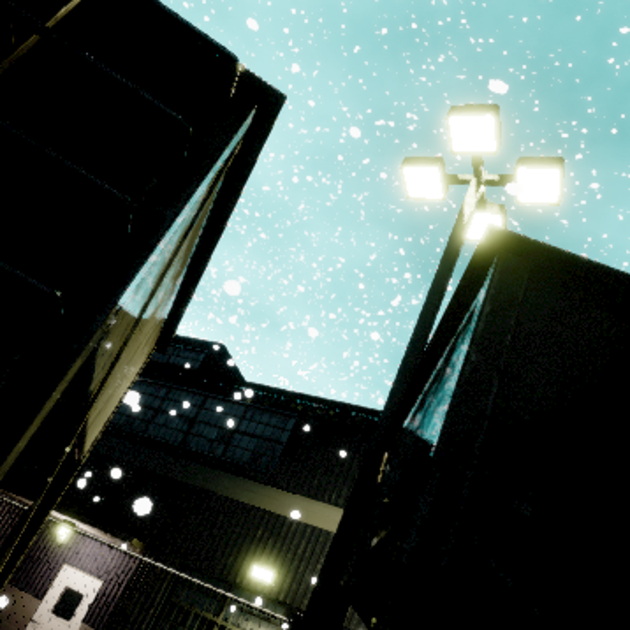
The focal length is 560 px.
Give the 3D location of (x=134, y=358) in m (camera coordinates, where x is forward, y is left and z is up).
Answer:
(3.48, 1.10, -0.27)

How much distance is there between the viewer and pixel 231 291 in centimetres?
346

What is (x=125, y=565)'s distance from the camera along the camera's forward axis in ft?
45.6

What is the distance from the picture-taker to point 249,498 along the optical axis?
1175cm

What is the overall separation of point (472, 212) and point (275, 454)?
6910 mm

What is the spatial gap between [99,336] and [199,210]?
2.71 ft

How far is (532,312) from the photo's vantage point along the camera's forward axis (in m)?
2.13

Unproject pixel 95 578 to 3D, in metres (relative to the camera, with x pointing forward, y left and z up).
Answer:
(13.98, 5.55, -6.68)

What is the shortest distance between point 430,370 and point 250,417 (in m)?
10.5

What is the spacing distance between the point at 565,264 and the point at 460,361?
1.90 feet

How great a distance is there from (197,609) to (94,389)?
9.99m

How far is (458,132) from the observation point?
8288 millimetres

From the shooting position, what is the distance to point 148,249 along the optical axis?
1798 mm

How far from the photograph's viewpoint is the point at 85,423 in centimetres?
290

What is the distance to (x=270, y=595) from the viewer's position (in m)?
10.3

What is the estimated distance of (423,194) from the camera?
947cm

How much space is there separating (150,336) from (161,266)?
60.2 inches

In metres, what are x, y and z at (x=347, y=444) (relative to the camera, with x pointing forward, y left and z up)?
(11.84, -0.70, -2.78)
